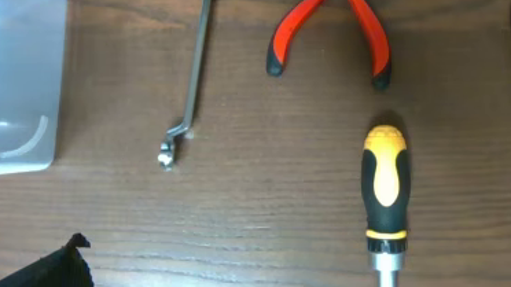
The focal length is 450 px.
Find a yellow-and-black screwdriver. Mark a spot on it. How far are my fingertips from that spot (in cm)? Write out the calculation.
Where the fingertips would meet: at (298, 283), depth ≈ 9.5 cm
Yellow-and-black screwdriver: at (383, 155), depth ≈ 26.3 cm
Ahead = object depth - fingertip depth = 26.3 - 9.5 = 16.8 cm
Right of the fingertips ≈ 5.0 cm
Down from the fingertips ≈ -1.4 cm
Straight-line distance = sqrt(ahead^2 + right^2 + down^2) = sqrt(16.8^2 + 5.0^2 + (-1.4)^2) = 17.6 cm
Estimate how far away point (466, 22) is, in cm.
30.5
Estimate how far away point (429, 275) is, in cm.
28.1
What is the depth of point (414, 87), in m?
0.298
